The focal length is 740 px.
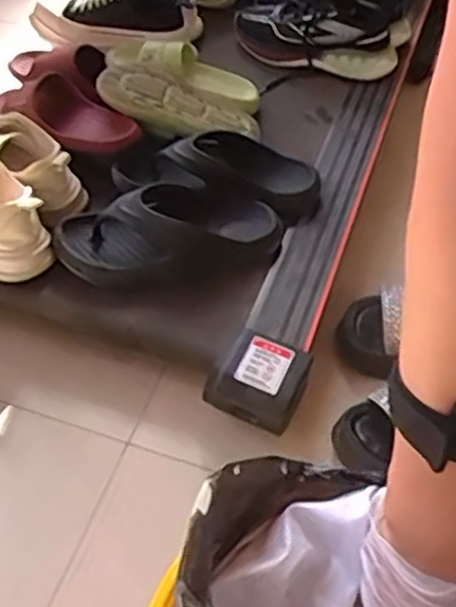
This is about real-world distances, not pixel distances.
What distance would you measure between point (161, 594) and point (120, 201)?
0.521m

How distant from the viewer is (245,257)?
92.8cm

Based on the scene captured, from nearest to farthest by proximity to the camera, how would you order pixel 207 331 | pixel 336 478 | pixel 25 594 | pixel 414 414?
pixel 414 414 < pixel 336 478 < pixel 25 594 < pixel 207 331

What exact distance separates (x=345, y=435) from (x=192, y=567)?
42.8 cm

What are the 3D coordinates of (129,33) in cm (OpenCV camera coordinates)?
(-16.2, -44.3, 117.7)

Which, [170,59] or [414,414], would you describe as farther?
[170,59]

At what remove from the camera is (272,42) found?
129.8cm

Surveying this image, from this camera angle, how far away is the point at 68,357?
914 millimetres

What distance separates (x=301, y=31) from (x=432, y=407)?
3.272 ft

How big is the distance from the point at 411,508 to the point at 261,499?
5.86 inches

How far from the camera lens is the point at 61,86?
106.1cm

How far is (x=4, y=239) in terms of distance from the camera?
2.863 ft

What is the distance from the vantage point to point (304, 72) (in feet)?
4.056

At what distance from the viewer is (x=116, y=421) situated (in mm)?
876

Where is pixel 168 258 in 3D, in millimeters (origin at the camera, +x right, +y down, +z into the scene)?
(-73, -57, 914)

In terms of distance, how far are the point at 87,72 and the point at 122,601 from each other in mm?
737

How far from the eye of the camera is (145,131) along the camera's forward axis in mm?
1035

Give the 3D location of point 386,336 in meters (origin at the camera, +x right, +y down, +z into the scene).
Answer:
(0.191, 0.039, 0.891)

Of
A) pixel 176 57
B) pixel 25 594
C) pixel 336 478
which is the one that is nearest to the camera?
pixel 336 478

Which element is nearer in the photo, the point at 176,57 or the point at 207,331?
the point at 207,331

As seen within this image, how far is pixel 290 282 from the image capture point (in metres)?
0.933

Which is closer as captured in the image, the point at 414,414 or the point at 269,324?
the point at 414,414
